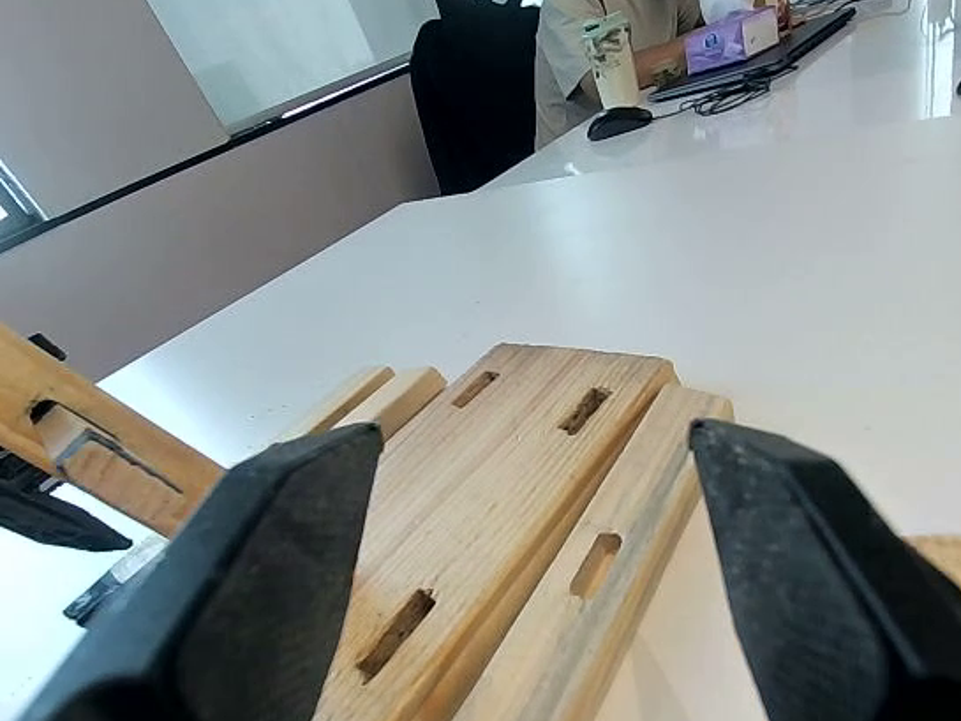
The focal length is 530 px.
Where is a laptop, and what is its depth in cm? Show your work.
Position in the image: (817, 30)
Opposite edges: (669, 100), (848, 21)
Size in the image = sqrt((848 - 669)**2 + (100 - 21)**2) = 196 px
Physical size ~ 32.9 cm
Distance = focal length * physical size / size in the image = 530 * 32.9 / 196 = 89.0 cm
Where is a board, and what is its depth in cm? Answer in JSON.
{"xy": [487, 480], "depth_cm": 25.3}
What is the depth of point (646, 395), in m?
0.27
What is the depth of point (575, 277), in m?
0.47
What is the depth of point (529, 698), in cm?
17.3
